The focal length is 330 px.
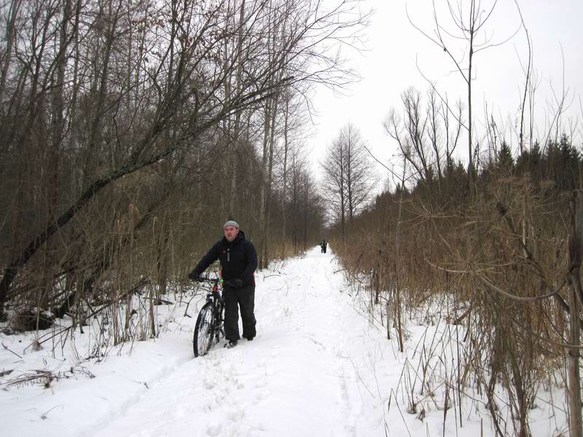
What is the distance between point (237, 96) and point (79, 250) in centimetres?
344

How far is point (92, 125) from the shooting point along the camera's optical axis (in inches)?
216

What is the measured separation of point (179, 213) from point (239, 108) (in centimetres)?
275

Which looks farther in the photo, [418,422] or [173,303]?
[173,303]

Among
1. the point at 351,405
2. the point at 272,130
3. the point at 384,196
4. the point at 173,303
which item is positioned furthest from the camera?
the point at 272,130

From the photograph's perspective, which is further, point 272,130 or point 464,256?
point 272,130

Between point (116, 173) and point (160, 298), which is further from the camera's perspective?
point (160, 298)

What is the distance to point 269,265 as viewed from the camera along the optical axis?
57.0 feet

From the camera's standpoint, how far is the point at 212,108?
4641mm

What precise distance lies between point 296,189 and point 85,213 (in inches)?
875

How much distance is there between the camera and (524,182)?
1988 mm

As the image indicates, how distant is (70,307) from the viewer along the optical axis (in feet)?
16.1

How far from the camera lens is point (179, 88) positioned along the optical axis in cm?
453

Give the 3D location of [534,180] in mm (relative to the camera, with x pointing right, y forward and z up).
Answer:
(1871, 2551, 289)

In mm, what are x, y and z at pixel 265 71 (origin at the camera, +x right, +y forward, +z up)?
(-353, 4527, 2016)

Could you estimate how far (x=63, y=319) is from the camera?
5750mm

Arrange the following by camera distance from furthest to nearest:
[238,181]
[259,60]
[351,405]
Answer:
1. [238,181]
2. [259,60]
3. [351,405]

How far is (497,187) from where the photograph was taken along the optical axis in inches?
81.8

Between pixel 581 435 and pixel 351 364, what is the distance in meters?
3.03

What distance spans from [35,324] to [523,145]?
22.4ft

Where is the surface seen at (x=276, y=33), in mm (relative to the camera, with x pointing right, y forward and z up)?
(-206, 4566, 2555)

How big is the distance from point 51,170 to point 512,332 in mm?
5997

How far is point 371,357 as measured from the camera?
167 inches
